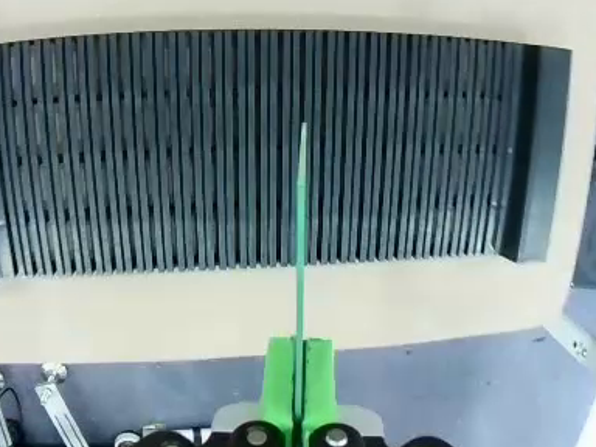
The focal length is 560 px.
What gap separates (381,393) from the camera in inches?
63.65

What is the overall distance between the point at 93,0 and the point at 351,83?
7.76 inches

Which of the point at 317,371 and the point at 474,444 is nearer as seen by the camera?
the point at 317,371

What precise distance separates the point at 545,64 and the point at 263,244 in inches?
10.19

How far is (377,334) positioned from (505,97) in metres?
0.234

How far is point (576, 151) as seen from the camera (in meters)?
0.465

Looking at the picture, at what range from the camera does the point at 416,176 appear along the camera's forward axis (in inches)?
16.65

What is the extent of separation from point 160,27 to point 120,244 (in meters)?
0.163

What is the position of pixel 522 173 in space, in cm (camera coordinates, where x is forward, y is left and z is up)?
(42.3, -18.1, 4.0)

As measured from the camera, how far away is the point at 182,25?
1.238 ft

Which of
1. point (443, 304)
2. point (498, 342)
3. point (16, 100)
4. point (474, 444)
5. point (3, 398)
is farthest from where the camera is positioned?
point (474, 444)

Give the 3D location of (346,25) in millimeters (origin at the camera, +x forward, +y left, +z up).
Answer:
(397, -37, 148)

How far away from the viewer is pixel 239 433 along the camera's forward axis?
11.2 centimetres

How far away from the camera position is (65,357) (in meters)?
0.447

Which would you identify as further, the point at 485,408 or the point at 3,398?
the point at 485,408

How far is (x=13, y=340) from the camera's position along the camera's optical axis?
1.424ft

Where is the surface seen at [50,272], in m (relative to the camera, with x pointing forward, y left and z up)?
(0.398, 0.190, -0.038)

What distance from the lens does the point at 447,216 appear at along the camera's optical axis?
1.437 ft

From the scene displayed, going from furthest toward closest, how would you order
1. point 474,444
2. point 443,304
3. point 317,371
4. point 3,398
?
1. point 474,444
2. point 3,398
3. point 443,304
4. point 317,371

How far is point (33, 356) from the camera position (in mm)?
442

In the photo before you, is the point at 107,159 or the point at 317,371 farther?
the point at 107,159

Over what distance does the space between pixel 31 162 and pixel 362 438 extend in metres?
0.341

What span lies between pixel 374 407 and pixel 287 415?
1.614m
